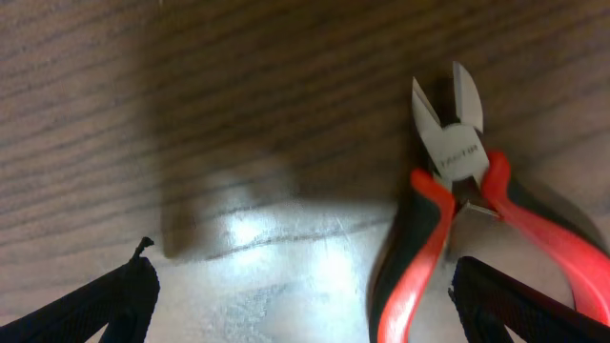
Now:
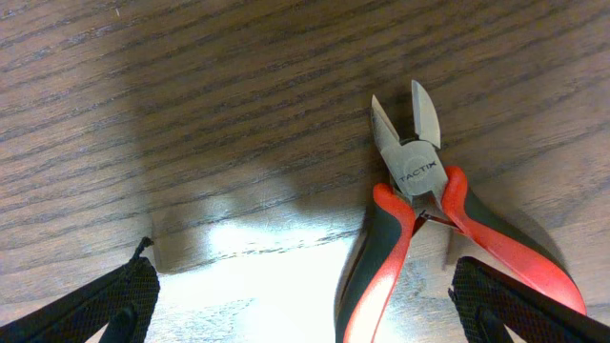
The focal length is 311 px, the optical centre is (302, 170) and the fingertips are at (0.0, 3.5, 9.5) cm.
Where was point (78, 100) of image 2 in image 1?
[93, 97]
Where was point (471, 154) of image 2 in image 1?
[514, 140]
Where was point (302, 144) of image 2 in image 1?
[339, 131]
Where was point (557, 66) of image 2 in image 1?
[605, 46]
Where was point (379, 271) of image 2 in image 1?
[414, 260]
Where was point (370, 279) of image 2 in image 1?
[404, 269]
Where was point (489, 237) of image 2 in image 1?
[532, 224]
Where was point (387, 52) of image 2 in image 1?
[429, 36]
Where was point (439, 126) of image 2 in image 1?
[482, 109]
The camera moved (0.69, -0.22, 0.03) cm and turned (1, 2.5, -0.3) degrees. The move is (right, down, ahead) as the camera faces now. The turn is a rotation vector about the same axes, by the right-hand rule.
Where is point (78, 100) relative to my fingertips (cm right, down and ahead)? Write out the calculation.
In image 1: (93, 97)
Lens distortion: small
Corrected for the turn = (93, 97) rotated by (-1, -2.5, 0.3) degrees = (74, 99)
Shift in x = 74 - 78 = -4 px, too small to triangulate
Depth: about 8.5 cm
Right of the camera = (x - centre x) * depth / focal length = (78 - 302) * 8.5 / 311 = -6.1 cm
Down from the camera = (y - centre y) * depth / focal length = (100 - 170) * 8.5 / 311 = -1.9 cm
Offset = (right, down, depth) - fingertips = (-6.1, -1.9, 8.5) - (0.0, 3.5, 9.5) = (-6.1, -5.4, -1.0) cm
Between the fingers? no
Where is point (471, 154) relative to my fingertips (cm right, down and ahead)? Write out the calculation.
In image 1: (514, 140)
Lens distortion: small
Corrected for the turn = (514, 140) rotated by (-1, -2.5, 0.3) degrees = (495, 147)
Shift in x = 495 - 471 = 24 px
Pixels from centre = 495 - 302 = 193 px
Depth = (focal length * move right - pixels from centre * move ahead) / shift = (311 * 0.69 - 193 * 0.03) / 24 = (214.59 - 5.79) / 24 = 208.8 / 24 = 8.7 cm
Right of the camera = (x - centre x) * depth / focal length = (471 - 302) * 8.7 / 311 = 4.7 cm
Down from the camera = (y - centre y) * depth / focal length = (154 - 170) * 8.7 / 311 = -0.4 cm
Offset = (right, down, depth) - fingertips = (4.7, -0.4, 8.7) - (0.0, 3.5, 9.5) = (4.7, -3.9, -0.8) cm
Between the fingers? no
